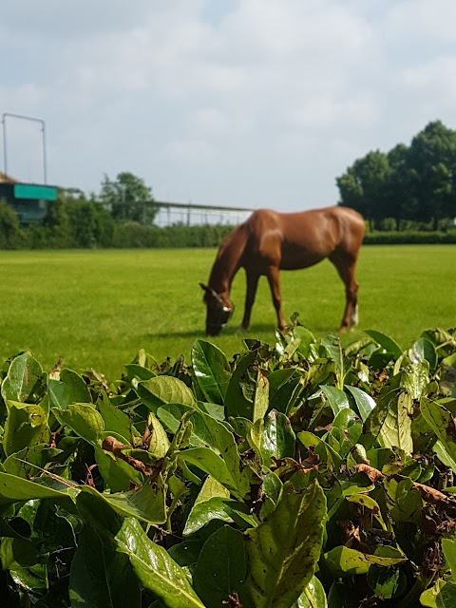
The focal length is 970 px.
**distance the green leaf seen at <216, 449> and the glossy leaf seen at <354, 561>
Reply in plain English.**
Approximately 18.2 centimeters.

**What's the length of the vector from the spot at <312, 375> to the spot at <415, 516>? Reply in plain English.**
19.0 centimeters or so.

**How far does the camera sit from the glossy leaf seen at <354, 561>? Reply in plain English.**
99.2 centimeters.

